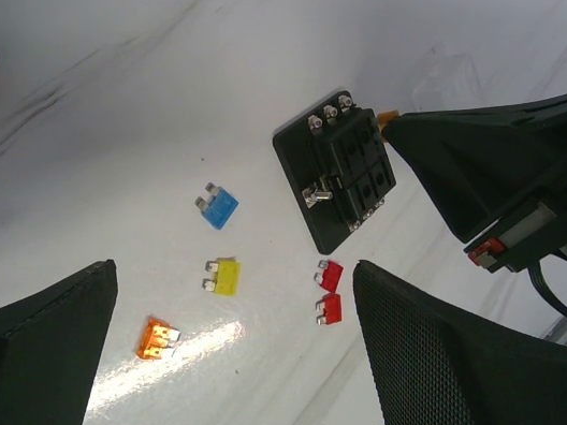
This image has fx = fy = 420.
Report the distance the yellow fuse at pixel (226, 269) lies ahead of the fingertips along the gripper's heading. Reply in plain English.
Approximately 4.2 centimeters.
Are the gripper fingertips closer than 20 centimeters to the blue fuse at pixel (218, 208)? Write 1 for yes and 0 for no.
1
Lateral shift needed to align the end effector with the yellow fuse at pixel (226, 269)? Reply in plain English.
Should be 0.2 centimeters to the right.
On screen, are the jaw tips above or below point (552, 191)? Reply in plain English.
In the frame, the jaw tips are below point (552, 191).
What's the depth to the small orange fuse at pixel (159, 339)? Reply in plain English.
21.0 centimeters.
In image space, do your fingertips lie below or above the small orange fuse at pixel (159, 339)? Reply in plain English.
The fingertips appear above the small orange fuse at pixel (159, 339) in the shot.
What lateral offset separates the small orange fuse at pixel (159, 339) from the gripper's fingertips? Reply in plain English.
Best guess: 3.1 centimeters to the left.
